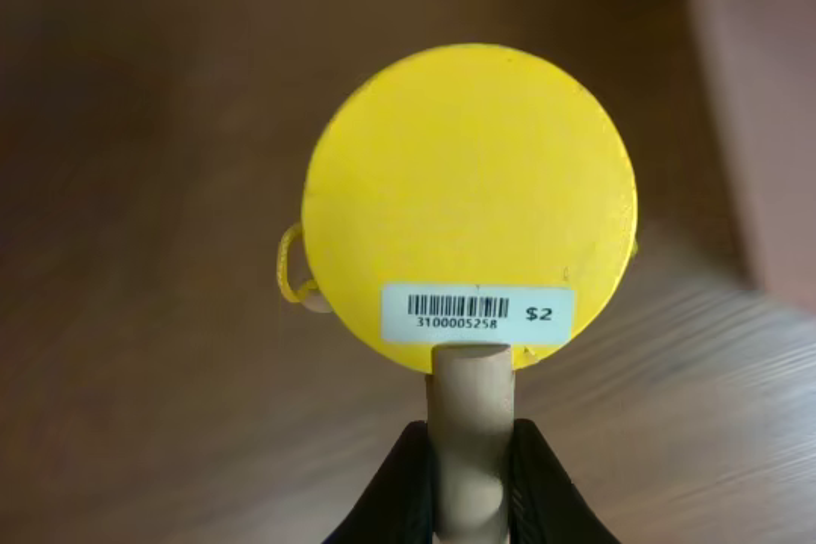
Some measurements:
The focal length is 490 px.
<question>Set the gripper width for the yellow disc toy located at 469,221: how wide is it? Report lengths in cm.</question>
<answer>Around 4.8 cm</answer>
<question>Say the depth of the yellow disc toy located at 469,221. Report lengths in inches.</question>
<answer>Around 2.8 in</answer>
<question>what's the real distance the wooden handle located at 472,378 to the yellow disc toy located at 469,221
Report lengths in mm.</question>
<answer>Around 24 mm</answer>
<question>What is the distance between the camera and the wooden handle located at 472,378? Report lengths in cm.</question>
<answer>Around 7.4 cm</answer>
